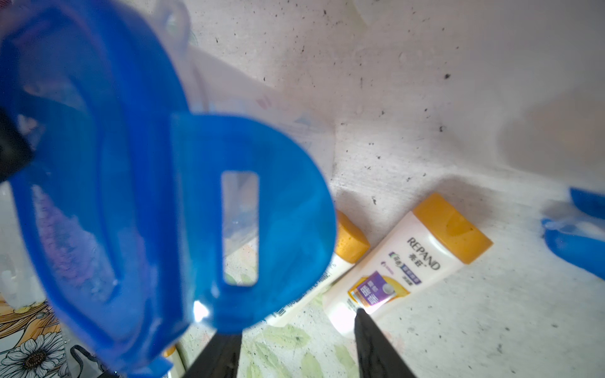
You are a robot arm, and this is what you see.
> Can you tell how far point 368,337 is from the camera?
a: 2 centimeters
b: 8 centimeters
c: 4 centimeters
d: 3 centimeters
b
> How far away from the viewer does point 188,359 sit?
a: 68 centimeters
b: 33 centimeters
b
> Find the depth of point 410,123.
a: 25 centimeters
b: 15 centimeters
b
> Next: point 484,327 or point 523,95, which is closer to the camera?
a: point 484,327
b: point 523,95
b
